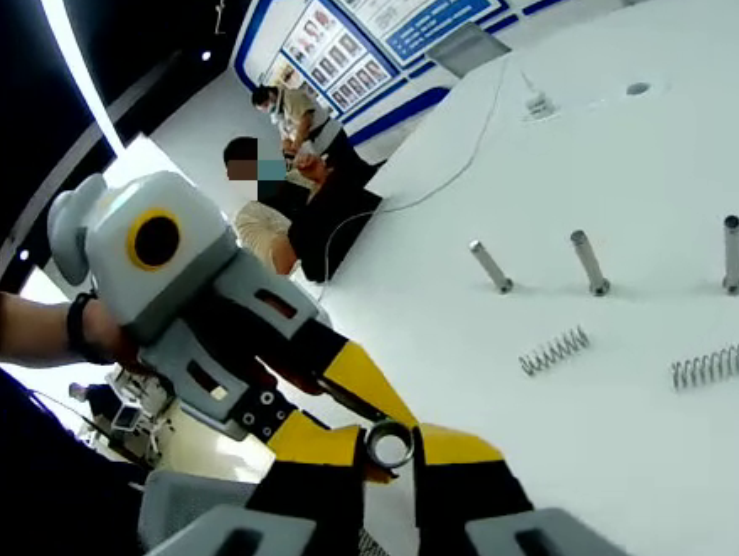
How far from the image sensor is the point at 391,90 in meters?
2.92

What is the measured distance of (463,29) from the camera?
1.42m

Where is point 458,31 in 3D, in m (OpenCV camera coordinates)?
(0.431, -1.233, 1.422)

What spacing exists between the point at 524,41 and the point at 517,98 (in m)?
1.81

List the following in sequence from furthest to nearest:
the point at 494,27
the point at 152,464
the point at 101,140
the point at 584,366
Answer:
the point at 101,140 > the point at 152,464 > the point at 494,27 > the point at 584,366

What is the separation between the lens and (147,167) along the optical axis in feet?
12.12

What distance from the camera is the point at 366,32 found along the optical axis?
2.47 m

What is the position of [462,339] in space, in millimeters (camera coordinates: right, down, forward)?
(84, 57, 312)

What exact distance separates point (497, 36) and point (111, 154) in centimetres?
445.9

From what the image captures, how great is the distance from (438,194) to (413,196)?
0.08 m

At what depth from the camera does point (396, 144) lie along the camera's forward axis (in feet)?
11.64

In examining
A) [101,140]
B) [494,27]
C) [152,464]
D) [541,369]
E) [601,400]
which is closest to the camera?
[601,400]

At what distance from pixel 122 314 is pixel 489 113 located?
72.7cm

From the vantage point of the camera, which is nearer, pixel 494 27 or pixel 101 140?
pixel 494 27

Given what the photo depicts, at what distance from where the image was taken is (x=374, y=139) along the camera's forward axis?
3683 mm

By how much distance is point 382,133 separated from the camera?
354.0 centimetres

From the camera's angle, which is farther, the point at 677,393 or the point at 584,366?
the point at 584,366

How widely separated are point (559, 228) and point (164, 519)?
427mm

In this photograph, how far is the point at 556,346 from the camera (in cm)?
23.2

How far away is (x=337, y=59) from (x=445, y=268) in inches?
129.81

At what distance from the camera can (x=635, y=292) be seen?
8.05 inches

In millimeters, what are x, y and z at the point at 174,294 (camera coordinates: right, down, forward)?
(-94, 9, 152)

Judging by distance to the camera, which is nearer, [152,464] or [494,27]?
[494,27]
